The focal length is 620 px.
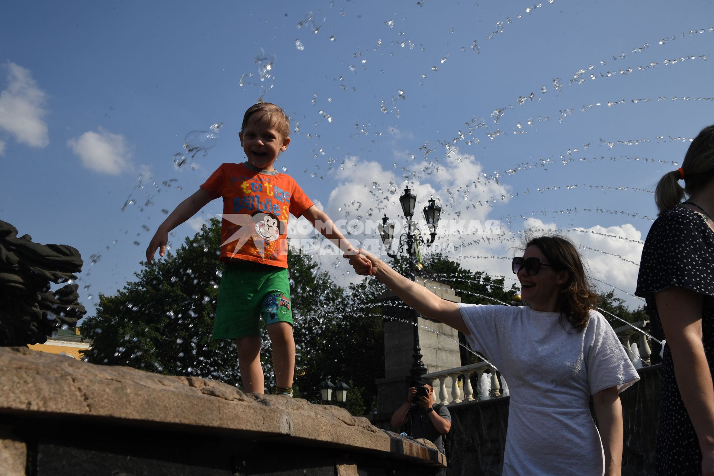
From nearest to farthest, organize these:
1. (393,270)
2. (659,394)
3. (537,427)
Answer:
(537,427) → (393,270) → (659,394)

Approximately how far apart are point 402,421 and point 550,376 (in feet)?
13.5

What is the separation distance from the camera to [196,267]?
2955 cm

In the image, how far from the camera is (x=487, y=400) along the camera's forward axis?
925cm

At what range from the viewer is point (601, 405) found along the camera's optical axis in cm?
268

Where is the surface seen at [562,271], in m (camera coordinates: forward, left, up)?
(2.99, -0.99, -0.16)

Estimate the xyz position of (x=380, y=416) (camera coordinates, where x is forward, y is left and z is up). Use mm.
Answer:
(11414, -433, -3279)

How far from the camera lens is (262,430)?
6.10 ft

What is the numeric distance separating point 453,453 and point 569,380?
7483mm

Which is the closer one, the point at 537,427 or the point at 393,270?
the point at 537,427

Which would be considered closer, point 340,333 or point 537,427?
point 537,427

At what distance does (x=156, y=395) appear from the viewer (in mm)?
1548

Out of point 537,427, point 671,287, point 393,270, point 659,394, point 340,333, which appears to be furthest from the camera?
point 340,333

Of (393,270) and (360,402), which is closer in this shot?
(393,270)

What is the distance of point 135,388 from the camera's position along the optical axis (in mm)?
1501

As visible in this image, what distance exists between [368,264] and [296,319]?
3127cm

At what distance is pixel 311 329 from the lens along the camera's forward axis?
38188 mm

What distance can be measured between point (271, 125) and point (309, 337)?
35.9m

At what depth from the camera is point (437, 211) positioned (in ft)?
41.2

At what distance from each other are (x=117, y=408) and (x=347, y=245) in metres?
2.31

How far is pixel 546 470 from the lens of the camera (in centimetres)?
255

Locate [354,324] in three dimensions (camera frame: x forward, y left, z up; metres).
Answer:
(40.44, 0.13, -5.60)

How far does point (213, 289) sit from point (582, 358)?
26.5 metres
